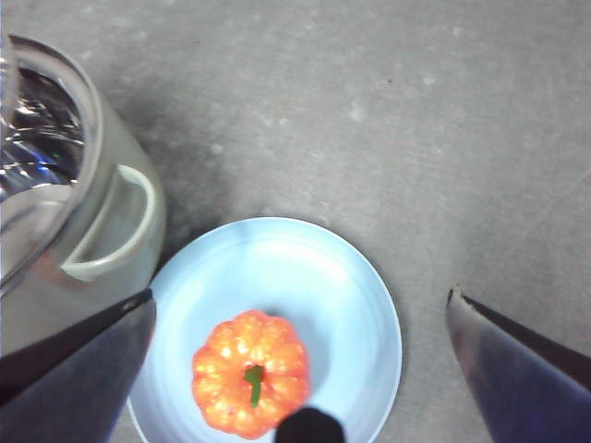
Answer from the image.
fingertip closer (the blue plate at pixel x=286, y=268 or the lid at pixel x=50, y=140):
the blue plate
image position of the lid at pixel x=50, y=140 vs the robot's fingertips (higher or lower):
higher
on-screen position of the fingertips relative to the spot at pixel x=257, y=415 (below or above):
above
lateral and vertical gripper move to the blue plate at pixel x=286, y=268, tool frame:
left 1.3 cm and down 9.1 cm
